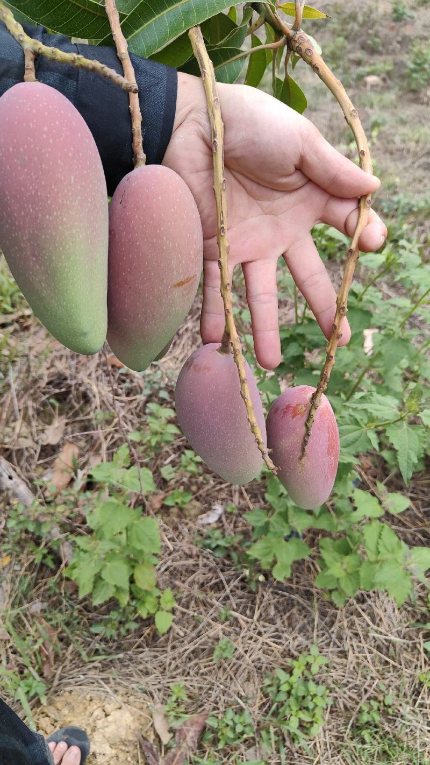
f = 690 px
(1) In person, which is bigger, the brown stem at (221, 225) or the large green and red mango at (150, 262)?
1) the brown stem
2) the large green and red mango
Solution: 1) the brown stem
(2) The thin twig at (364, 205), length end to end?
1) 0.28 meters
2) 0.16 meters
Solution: 1) 0.28 meters
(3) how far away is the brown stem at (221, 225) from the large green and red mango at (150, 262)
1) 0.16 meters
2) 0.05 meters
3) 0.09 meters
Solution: 2) 0.05 meters
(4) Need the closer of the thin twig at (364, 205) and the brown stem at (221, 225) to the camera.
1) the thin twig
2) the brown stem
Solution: 2) the brown stem
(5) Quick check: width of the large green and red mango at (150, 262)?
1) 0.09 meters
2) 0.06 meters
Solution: 2) 0.06 meters
